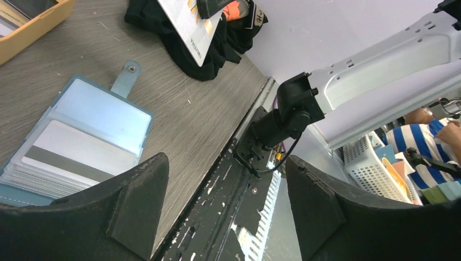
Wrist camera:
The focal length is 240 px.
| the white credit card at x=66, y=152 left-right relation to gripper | left |
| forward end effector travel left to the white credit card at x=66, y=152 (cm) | 4 |
